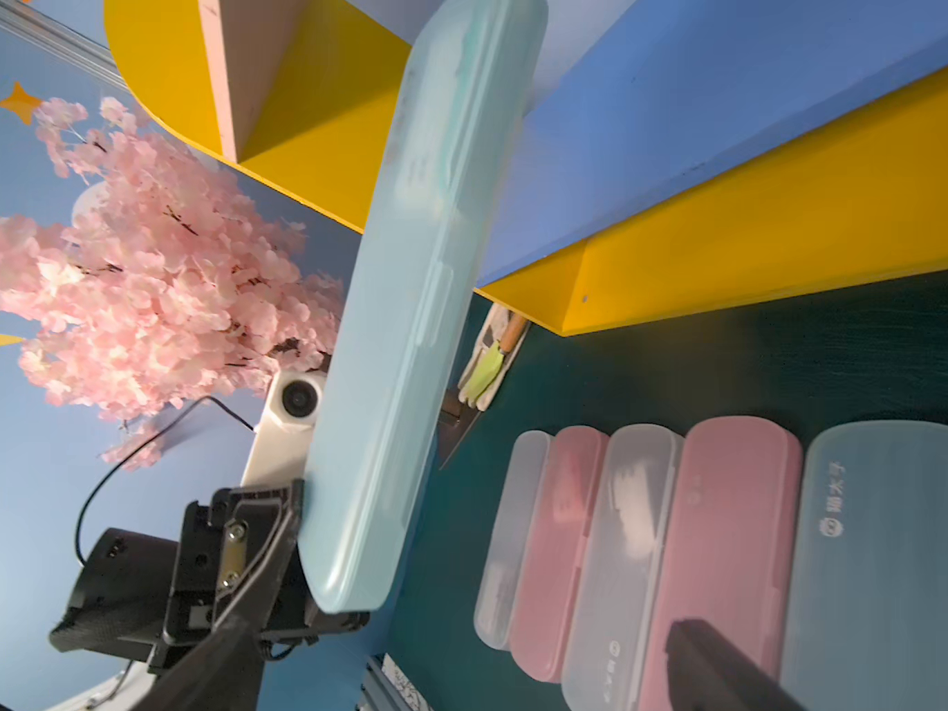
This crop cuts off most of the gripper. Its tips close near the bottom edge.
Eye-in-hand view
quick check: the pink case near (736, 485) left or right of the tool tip right
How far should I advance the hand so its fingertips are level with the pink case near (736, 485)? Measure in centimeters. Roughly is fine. 18 centimeters
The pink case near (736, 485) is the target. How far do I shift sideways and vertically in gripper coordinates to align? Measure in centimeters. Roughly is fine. right 18 centimeters, down 10 centimeters
